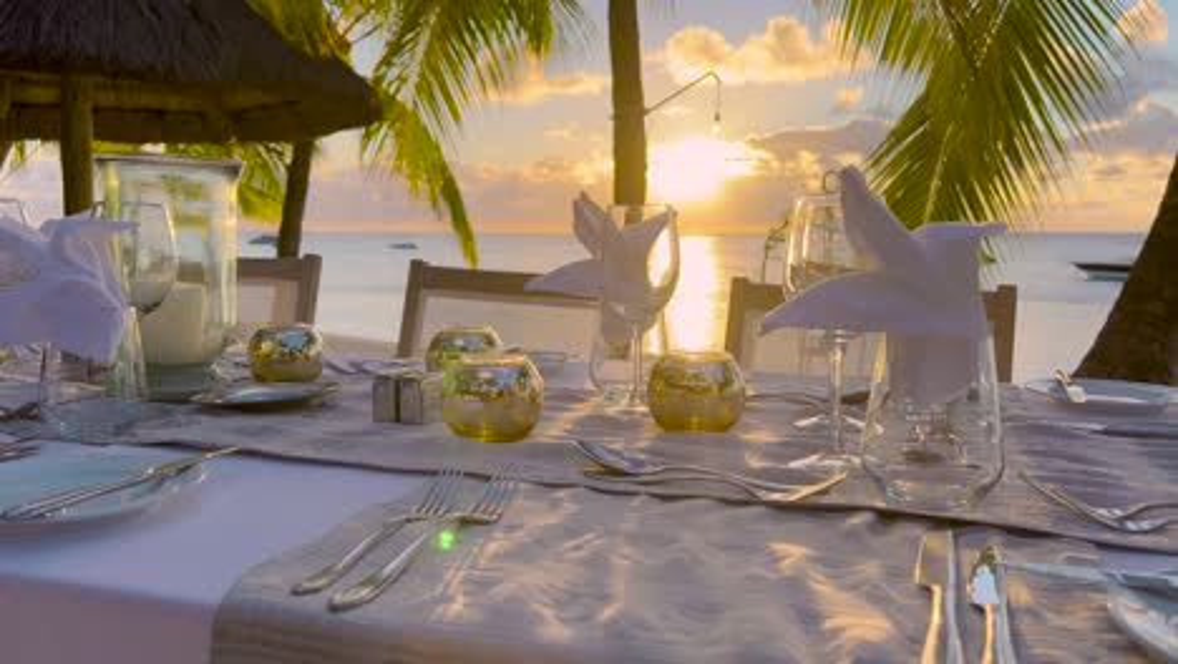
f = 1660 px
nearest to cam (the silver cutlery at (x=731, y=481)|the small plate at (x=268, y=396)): the silver cutlery
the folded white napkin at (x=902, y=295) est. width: 17.6 cm
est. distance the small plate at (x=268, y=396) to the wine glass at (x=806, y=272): 47.9 cm
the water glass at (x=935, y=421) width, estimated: 8.8 cm
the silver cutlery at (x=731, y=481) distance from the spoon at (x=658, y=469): 5.6 cm
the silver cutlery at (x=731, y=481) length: 17.9 cm
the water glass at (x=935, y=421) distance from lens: 110.1 cm
